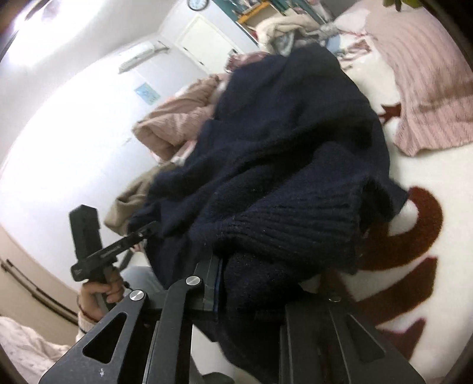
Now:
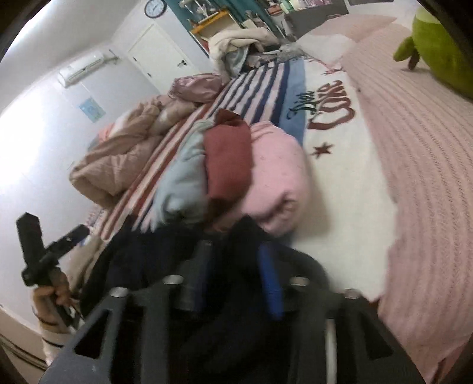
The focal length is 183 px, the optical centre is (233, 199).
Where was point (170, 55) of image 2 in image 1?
[220, 44]
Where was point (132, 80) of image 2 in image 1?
[185, 68]
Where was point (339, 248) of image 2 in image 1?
[364, 95]
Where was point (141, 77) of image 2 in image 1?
[194, 65]
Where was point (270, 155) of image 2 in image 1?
hidden
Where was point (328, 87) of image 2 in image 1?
[356, 44]
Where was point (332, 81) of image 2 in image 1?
[359, 40]
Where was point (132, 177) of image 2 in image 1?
[193, 130]
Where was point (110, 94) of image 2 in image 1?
[164, 80]
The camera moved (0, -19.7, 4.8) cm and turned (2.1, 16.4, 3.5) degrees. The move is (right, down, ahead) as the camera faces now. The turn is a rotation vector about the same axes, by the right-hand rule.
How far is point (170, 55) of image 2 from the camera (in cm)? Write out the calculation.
In image 1: (220, 44)
Lens distortion: too large to triangulate
Depth by eye ≈ 228.6 cm
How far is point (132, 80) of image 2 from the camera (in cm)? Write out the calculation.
In image 1: (185, 68)
Lens distortion: too large to triangulate
Depth by eye ≈ 248.4 cm
